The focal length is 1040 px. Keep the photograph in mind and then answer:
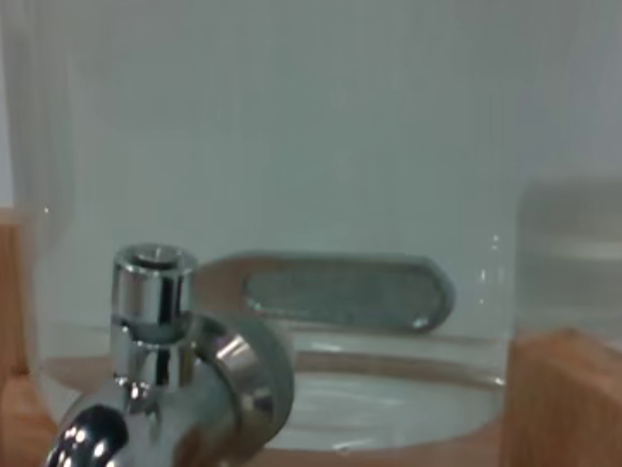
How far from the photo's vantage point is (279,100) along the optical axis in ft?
0.608

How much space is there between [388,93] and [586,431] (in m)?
0.069

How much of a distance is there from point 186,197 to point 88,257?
0.029 m

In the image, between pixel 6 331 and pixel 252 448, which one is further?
pixel 6 331

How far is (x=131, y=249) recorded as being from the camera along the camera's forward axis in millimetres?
170

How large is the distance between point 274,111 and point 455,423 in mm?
76

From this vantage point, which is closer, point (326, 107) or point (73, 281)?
point (326, 107)

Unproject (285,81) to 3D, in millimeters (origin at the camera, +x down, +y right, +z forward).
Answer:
(-27, -5, 184)

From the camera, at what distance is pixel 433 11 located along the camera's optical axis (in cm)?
18.5

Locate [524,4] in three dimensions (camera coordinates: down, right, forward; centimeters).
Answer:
(-4.2, 3.9, 19.6)

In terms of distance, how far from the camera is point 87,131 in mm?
201

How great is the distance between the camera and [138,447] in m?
0.168

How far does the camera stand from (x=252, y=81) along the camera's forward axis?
0.184 metres

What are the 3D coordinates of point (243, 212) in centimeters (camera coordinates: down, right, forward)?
(-0.4, -1.2, 19.1)

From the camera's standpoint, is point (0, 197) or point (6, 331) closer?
point (6, 331)

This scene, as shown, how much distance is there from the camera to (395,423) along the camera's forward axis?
0.213m

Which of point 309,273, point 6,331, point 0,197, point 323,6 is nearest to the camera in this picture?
point 309,273

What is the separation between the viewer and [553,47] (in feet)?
0.682

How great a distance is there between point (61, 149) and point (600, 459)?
0.118 metres

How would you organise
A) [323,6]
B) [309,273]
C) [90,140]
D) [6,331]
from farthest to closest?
[6,331]
[90,140]
[323,6]
[309,273]

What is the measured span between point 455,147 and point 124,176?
6.3 centimetres

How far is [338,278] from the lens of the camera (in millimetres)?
153

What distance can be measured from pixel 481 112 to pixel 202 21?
0.055m
